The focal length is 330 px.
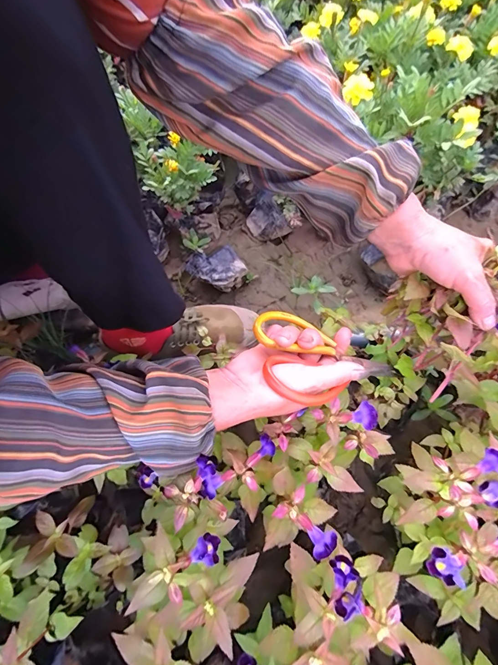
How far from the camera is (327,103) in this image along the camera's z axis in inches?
10.00

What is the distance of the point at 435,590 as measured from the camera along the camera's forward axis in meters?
0.274

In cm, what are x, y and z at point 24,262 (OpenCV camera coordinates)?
(-32.9, -10.2, 47.9)

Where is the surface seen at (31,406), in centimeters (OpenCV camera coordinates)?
(-14.0, 4.8, 21.0)

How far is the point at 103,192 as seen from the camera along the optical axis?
228 millimetres

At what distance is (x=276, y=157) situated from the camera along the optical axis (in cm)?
26.8

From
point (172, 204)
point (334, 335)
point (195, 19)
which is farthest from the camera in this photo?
point (172, 204)

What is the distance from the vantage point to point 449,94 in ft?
1.322

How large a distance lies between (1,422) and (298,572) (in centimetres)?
24.6

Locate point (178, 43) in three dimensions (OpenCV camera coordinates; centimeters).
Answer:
(-4.6, -18.7, 21.1)

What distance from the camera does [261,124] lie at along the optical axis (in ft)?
0.842

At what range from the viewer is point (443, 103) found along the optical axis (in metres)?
0.408

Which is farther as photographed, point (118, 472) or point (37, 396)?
point (118, 472)

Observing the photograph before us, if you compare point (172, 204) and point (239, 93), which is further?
point (172, 204)

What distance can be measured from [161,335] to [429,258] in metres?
0.301

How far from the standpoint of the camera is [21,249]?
474 millimetres

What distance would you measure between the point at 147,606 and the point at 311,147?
0.373 meters

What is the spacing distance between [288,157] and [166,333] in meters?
0.246

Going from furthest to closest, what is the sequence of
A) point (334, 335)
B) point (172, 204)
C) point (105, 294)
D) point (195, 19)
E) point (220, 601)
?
point (172, 204)
point (334, 335)
point (105, 294)
point (220, 601)
point (195, 19)

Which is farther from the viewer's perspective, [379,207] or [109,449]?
[379,207]

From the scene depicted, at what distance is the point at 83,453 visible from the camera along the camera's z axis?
21.8 cm

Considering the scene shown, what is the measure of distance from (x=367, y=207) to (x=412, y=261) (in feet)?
0.236

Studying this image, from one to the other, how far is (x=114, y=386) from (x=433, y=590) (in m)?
0.312
